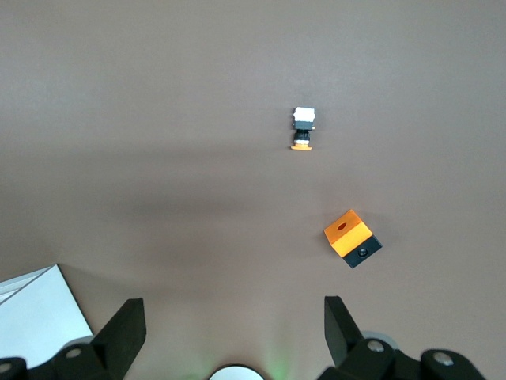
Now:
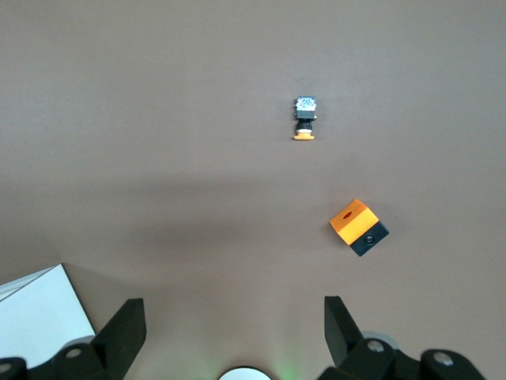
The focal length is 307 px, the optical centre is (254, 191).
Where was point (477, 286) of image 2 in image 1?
[466, 296]
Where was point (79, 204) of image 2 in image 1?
[74, 207]
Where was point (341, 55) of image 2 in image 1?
[342, 64]
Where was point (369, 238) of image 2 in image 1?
[362, 251]
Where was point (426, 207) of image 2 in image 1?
[420, 218]
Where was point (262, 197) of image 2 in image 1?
[257, 205]
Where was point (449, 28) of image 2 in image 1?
[454, 40]
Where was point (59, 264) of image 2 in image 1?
[55, 265]
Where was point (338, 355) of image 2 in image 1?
on the gripper
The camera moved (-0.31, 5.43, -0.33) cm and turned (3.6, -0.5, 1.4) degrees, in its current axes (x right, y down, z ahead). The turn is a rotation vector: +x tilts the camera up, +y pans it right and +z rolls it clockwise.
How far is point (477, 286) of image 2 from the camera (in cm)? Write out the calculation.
Match in image 1: (466, 296)
Lens distortion: small
With the camera's turn undone = (466, 296) rotated by (-3.6, 0.5, -1.4) degrees = (478, 313)
Parallax in y = 313 - 286 = 27 px
Pixels from centre = 313 - 191 = 122 px
Depth = (focal length × move down - pixels from centre × move ahead) / parallax = (307 × 5.43 - 122 × (-0.33)) / 27 = (1667.01 - (-40.26)) / 27 = 1707.27 / 27 = 63.2 cm
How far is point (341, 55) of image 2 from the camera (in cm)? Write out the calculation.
Match in image 1: (342, 64)
Lens distortion: small
With the camera's turn undone = (342, 64) rotated by (-3.6, 0.5, -1.4) degrees = (340, 84)
Parallax in y = 84 - 55 = 29 px
Pixels from centre = 84 - 191 = -107 px
Depth = (focal length × move down - pixels from centre × move ahead) / parallax = (307 × 5.43 - (-107) × (-0.33)) / 29 = (1667.01 - 35.31) / 29 = 1631.7 / 29 = 56.3 cm
